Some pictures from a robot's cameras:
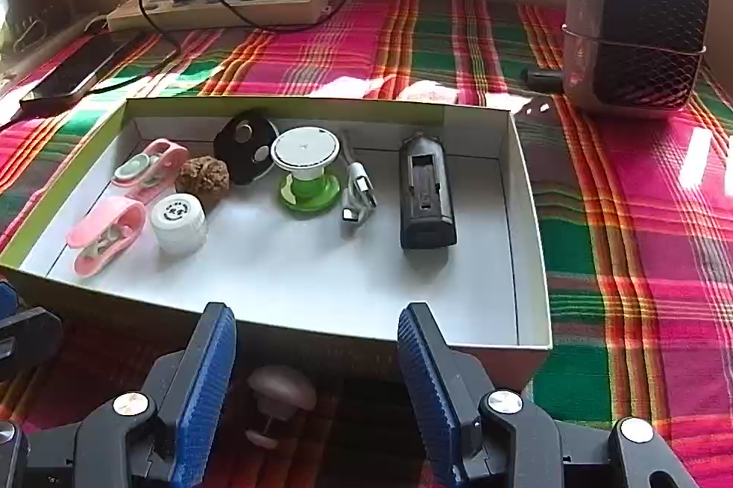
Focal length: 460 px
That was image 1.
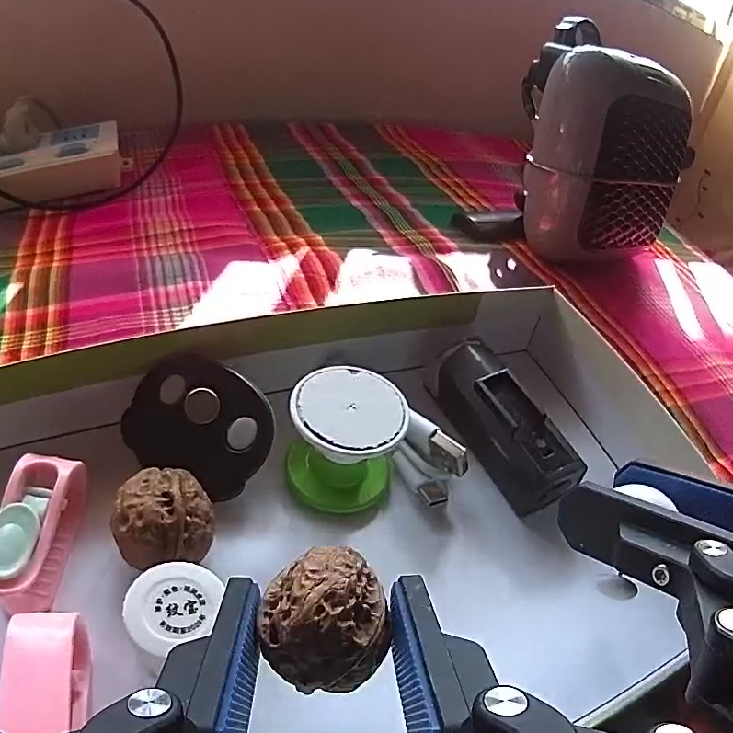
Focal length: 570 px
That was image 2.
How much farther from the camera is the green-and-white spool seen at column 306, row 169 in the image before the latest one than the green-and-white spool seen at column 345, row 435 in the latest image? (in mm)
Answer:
66
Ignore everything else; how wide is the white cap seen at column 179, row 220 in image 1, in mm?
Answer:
27
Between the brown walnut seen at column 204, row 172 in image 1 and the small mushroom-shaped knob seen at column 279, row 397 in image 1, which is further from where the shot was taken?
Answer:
brown walnut
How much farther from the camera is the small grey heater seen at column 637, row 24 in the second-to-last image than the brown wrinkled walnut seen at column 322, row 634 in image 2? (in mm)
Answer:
124
